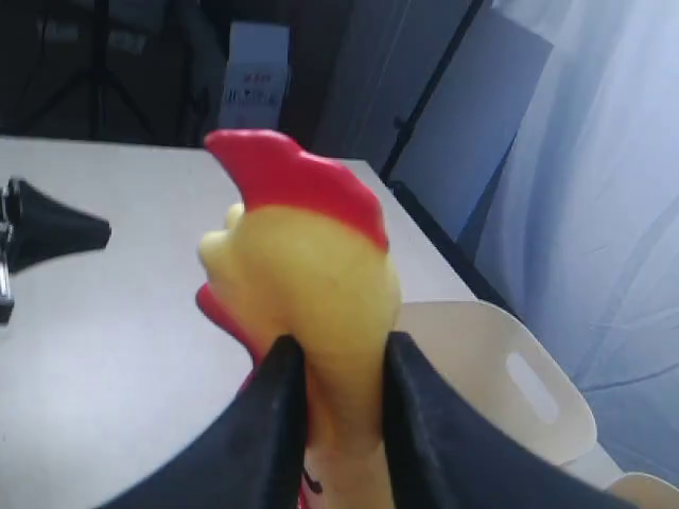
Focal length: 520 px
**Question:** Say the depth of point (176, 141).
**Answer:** Around 200.6 centimetres.

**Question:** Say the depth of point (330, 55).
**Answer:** Around 200.2 centimetres.

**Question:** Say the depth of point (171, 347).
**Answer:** Around 57.5 centimetres.

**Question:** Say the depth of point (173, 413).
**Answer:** Around 51.3 centimetres.

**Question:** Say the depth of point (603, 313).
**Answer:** Around 81.4 centimetres.

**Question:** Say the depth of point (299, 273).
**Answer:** Around 10.6 centimetres.

